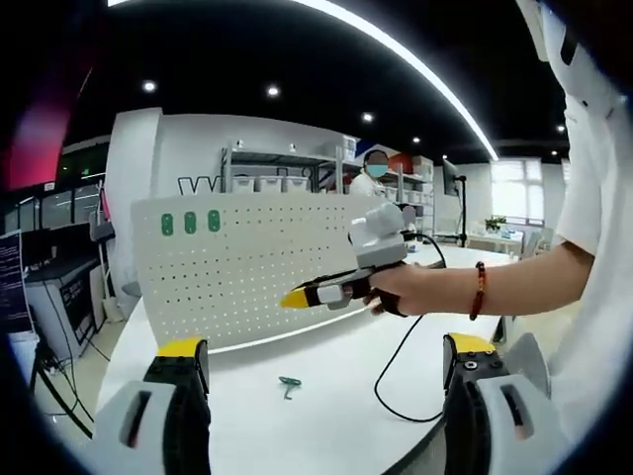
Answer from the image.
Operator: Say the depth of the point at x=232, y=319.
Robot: I'd estimate 43.8 cm.
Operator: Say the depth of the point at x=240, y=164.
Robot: I'd estimate 256.7 cm.
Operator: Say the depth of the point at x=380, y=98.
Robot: I'd estimate 269.3 cm.
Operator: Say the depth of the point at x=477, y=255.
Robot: I'd estimate 133.9 cm.
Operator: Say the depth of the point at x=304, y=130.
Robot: I'd estimate 312.7 cm.
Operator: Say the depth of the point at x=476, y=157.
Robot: I'd estimate 428.4 cm.
